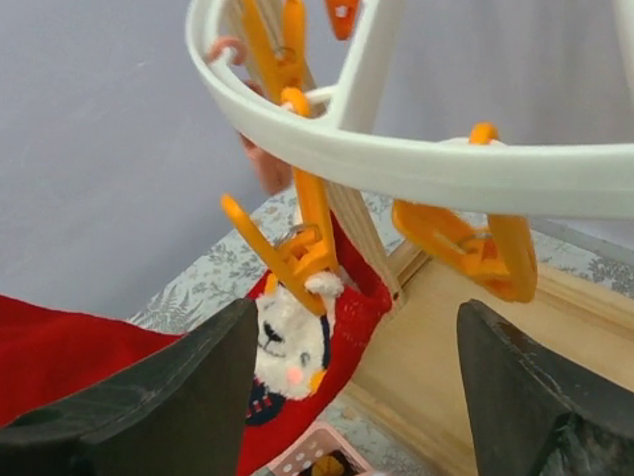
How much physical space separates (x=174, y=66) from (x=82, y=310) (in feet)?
1.27

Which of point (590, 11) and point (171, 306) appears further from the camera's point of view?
point (171, 306)

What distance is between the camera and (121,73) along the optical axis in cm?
80.1

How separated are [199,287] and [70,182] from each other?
8.94 inches

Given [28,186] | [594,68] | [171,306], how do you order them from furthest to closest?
1. [171,306]
2. [28,186]
3. [594,68]

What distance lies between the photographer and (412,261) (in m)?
0.70

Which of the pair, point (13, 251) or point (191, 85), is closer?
point (13, 251)

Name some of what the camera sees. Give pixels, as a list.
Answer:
- hanger (588, 174)

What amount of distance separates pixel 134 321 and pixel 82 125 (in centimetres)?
28.7

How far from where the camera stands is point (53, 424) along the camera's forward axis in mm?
71

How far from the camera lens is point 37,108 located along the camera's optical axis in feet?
2.47

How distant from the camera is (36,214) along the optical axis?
798 mm

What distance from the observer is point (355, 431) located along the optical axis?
0.60 meters

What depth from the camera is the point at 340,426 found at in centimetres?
60.7

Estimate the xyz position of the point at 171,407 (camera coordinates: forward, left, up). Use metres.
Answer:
(0.085, 0.021, -0.025)

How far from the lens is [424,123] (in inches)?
30.31

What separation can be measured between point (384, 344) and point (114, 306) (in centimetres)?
46.9

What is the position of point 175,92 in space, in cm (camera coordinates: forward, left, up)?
(85.6, 20.6, 21.3)
